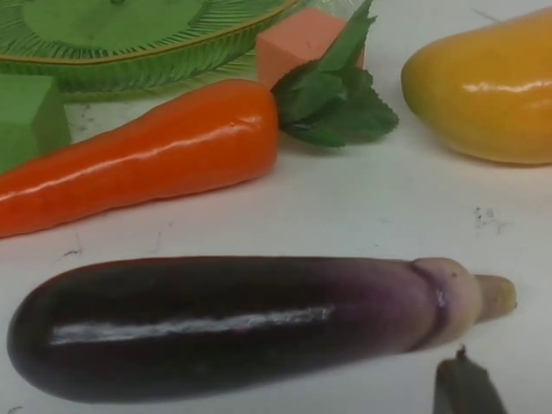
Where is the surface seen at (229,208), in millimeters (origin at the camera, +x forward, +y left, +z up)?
(323, 19, -1)

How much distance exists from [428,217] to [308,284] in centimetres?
9.0

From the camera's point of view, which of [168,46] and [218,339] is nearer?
[218,339]

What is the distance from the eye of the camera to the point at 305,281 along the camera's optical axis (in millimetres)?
245

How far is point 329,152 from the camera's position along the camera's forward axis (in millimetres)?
348

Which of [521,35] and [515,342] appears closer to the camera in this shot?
[515,342]

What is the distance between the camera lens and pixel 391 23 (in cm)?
42.9

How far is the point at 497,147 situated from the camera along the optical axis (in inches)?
12.60

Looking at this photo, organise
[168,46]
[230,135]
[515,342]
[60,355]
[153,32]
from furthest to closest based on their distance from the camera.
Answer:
[153,32], [168,46], [230,135], [515,342], [60,355]

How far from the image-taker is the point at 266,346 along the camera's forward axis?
237 mm

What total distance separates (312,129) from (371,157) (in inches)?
1.29

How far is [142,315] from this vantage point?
0.235 metres

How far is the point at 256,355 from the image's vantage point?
0.237 meters

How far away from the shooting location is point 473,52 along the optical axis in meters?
0.318

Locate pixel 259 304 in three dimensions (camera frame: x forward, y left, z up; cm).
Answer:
(23.9, 0.5, -2.9)

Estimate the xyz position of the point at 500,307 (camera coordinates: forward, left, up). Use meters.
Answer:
(0.273, -0.076, -0.034)

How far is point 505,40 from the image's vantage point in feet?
1.044

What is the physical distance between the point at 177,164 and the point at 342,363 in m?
0.105

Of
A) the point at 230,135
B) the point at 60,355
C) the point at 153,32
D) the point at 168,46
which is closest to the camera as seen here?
the point at 60,355

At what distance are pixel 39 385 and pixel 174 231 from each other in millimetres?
93

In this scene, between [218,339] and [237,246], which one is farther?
[237,246]

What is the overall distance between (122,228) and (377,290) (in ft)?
0.384

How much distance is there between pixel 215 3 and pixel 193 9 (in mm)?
13
